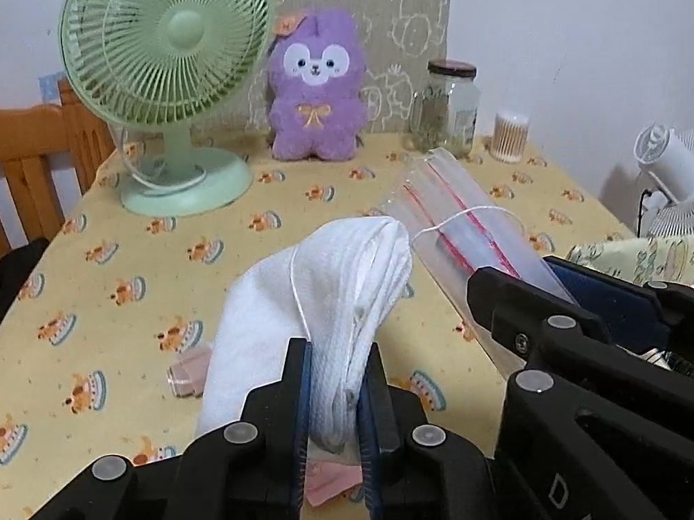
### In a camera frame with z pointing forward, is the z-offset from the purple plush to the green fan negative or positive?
negative

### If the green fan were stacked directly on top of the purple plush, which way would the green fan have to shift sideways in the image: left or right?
right

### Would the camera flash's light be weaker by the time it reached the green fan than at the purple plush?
no

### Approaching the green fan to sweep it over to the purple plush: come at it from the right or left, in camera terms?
left

